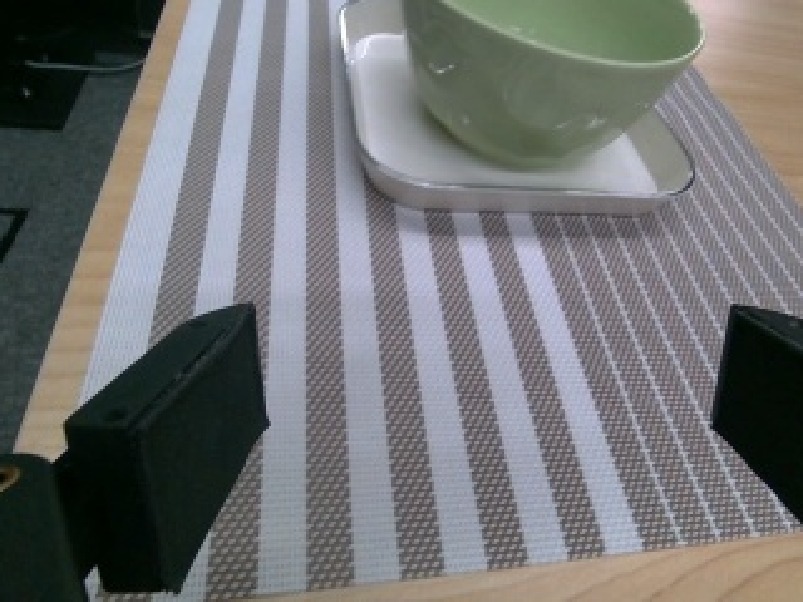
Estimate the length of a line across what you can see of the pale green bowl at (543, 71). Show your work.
Real size: about 9.4 cm
Edges: (417, 84), (668, 84)
Size in pixels = 668 - 417 = 251 px
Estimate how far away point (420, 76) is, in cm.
21.8
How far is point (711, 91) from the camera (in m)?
0.332
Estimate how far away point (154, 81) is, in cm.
23.5
